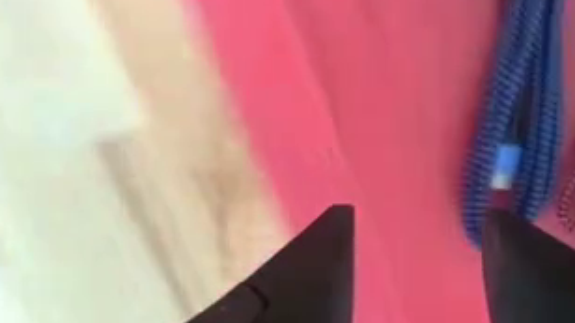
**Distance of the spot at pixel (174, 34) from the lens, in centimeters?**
Depth: 20.0 centimeters.

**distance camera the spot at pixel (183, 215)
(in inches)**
Maybe 8.6 inches.

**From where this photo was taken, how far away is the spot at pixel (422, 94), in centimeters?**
I'd estimate 19.5 centimeters.

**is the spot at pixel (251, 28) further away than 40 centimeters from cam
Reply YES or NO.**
NO

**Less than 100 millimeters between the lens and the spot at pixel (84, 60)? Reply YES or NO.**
NO

